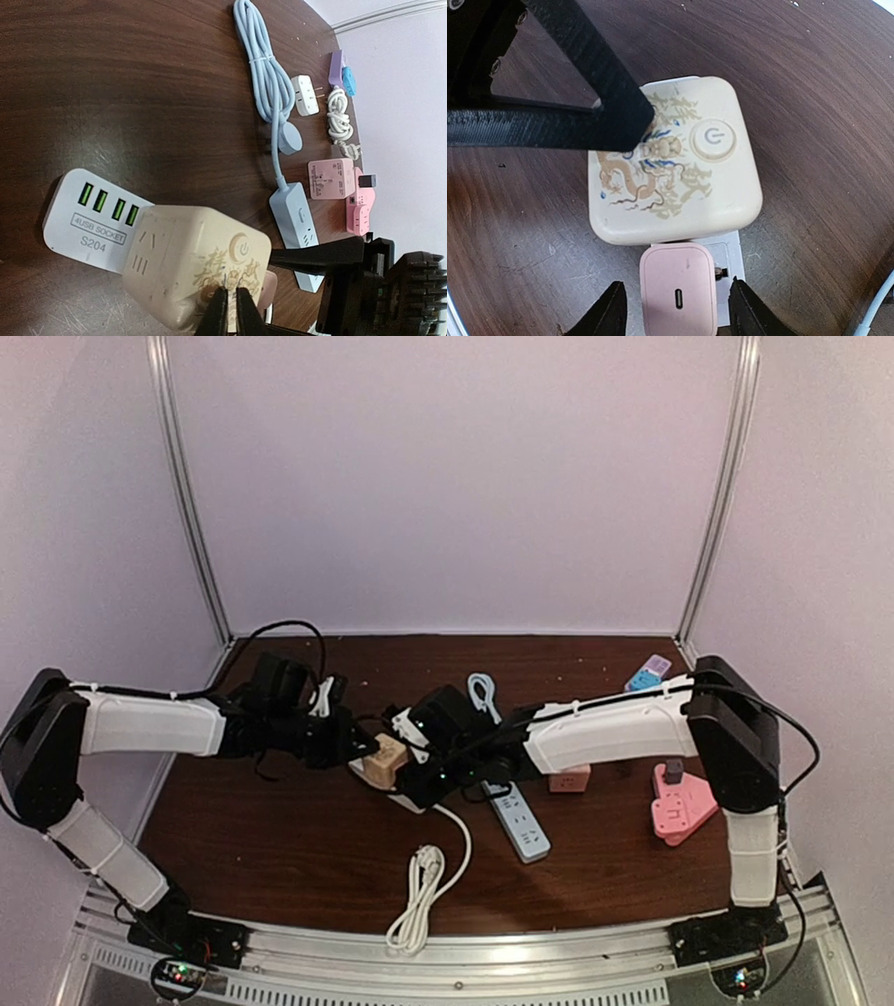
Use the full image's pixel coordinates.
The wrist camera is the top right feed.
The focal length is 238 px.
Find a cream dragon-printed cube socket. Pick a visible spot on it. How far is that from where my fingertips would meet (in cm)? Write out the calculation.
Where the fingertips would meet: at (677, 294), depth ≈ 9.2 cm
Cream dragon-printed cube socket: at (677, 168), depth ≈ 7.1 cm
Ahead = object depth - fingertip depth = 7.1 - 9.2 = -2.1 cm
Right of the fingertips ≈ 0.0 cm
Down from the fingertips ≈ -5.4 cm
Total distance = sqrt(ahead^2 + right^2 + down^2) = sqrt((-2.1)^2 + 0.0^2 + (-5.4)^2) = 5.8 cm
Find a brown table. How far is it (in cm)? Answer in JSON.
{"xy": [810, 84], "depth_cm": 18.1}
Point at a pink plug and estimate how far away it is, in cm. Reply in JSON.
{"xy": [677, 284], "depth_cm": 8.1}
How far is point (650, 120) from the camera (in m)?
0.07
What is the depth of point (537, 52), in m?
0.23
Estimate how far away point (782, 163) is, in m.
0.16
